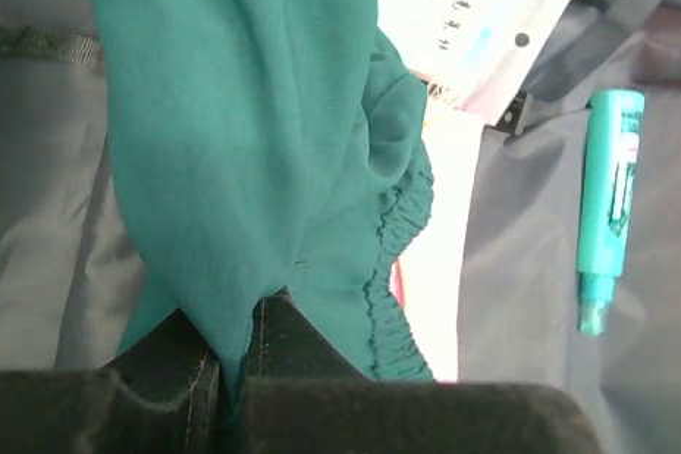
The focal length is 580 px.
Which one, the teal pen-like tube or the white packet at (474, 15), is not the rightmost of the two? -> the white packet
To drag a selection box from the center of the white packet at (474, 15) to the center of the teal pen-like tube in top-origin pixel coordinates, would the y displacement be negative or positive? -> positive
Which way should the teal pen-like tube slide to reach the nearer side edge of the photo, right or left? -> right
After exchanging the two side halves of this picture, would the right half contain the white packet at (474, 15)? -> no
